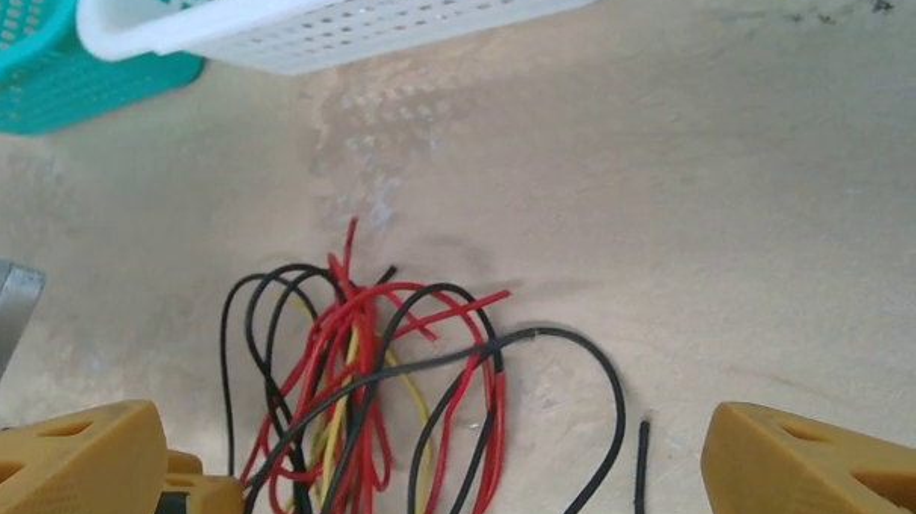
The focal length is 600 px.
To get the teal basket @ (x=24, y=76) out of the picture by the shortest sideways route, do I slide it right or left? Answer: left
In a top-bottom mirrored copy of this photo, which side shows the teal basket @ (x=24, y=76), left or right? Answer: left
